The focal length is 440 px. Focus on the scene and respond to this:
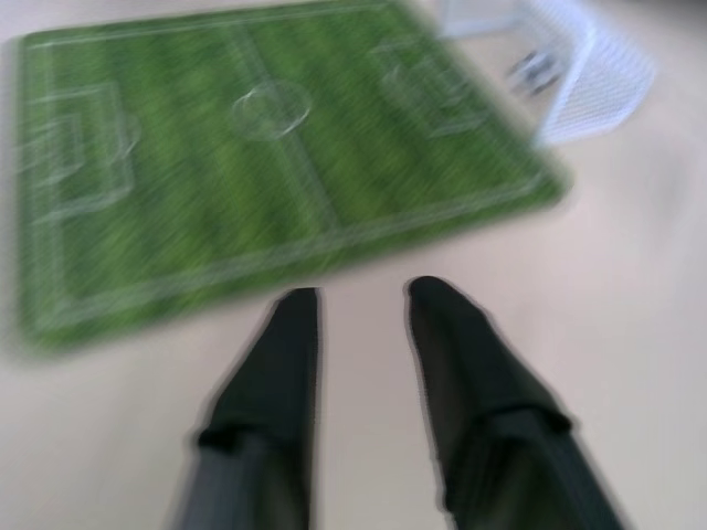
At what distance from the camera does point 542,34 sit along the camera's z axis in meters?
0.273

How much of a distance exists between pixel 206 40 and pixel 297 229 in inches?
6.09

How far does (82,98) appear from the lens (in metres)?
0.216

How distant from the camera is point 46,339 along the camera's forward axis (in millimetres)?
145

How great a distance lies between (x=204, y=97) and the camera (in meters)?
0.227

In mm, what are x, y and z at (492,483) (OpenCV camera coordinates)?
(21, 32, 63)

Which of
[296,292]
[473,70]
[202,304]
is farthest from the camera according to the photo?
[473,70]

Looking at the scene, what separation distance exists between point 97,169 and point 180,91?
0.068m

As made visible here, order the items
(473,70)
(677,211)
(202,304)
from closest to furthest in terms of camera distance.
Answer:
(202,304)
(677,211)
(473,70)

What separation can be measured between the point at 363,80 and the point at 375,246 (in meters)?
0.116

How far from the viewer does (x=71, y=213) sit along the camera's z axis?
0.173 metres

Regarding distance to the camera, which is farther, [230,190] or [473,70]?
[473,70]

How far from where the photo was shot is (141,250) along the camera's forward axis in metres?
0.167

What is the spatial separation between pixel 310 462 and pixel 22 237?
0.161 metres

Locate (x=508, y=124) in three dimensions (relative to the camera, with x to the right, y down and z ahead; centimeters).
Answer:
(8.4, -7.3, 22.6)

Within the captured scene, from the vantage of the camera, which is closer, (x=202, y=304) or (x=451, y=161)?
(x=202, y=304)

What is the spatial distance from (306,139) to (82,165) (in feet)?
0.330

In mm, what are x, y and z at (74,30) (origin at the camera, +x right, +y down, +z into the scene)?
(-155, -133, 244)

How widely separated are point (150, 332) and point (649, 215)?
21.5 cm

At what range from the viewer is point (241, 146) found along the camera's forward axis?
0.207 metres

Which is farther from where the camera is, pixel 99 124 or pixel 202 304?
pixel 99 124

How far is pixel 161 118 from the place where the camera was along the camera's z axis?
0.705 feet

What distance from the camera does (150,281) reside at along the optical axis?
16.0 centimetres
